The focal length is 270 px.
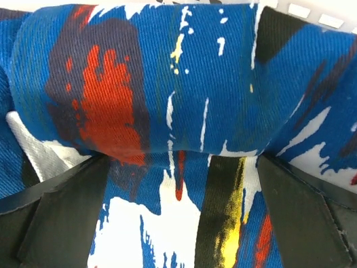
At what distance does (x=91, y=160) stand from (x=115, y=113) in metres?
0.047

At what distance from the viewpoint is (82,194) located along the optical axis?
4.51 inches

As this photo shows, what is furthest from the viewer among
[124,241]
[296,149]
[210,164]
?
[124,241]

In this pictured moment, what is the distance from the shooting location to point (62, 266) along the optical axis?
98 millimetres

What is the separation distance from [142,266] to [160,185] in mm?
55

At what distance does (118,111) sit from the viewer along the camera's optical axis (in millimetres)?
96

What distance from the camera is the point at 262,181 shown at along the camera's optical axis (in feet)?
0.456

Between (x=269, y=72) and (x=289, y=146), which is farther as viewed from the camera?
(x=289, y=146)

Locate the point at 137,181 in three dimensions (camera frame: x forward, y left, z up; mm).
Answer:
(158, 24, -28)

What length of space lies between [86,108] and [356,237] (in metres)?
0.091

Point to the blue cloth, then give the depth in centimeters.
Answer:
(183, 82), 8.8 centimeters

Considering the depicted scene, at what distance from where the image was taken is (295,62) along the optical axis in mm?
82

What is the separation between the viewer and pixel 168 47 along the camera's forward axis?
0.287 ft

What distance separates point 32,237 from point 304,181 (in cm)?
9.3

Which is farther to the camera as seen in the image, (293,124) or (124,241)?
(124,241)

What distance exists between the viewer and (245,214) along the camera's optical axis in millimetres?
145

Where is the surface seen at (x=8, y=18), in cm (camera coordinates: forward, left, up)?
(11.2, 7.2, 4.9)

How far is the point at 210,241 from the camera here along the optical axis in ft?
0.501
